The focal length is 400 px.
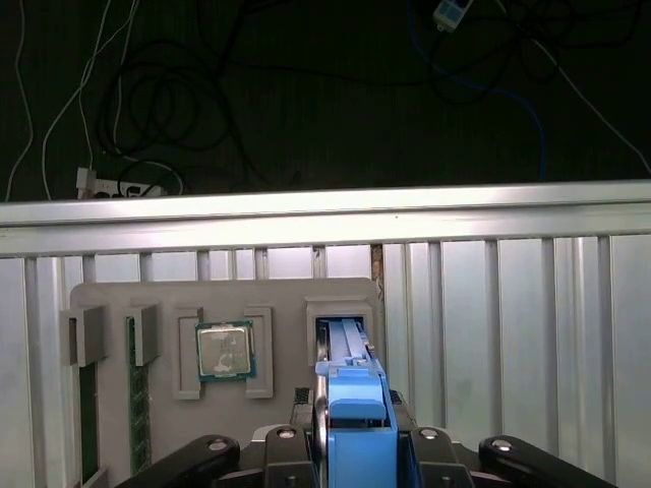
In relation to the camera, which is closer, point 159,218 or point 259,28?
point 159,218

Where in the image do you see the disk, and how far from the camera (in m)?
(354,391), 0.123 m

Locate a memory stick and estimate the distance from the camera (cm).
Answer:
(133, 398), 24.5 cm

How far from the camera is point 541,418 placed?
0.915 ft

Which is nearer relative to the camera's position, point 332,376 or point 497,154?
point 332,376

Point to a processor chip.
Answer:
(224,350)

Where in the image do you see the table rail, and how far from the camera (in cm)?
(327, 220), 27.7 cm

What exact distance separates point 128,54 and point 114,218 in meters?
1.050

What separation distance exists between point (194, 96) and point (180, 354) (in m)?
1.001

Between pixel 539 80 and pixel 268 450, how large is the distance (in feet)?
4.230

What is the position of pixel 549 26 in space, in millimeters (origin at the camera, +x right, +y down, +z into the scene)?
(623, -618, 1105)

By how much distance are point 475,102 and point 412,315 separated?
1008 mm

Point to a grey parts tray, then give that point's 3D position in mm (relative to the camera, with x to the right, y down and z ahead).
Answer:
[274, 296], at (-34, 31, 268)

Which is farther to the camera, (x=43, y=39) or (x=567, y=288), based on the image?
(x=43, y=39)

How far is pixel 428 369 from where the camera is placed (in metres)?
0.278

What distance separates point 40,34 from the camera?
3.628ft

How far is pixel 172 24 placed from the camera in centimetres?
109.1

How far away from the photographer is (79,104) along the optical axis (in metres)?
1.101

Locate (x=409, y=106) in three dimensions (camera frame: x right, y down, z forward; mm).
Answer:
(230, -393, 1100)

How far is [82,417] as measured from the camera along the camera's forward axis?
0.255m

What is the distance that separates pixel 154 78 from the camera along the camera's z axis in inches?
43.12

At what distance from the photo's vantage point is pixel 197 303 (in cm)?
26.6
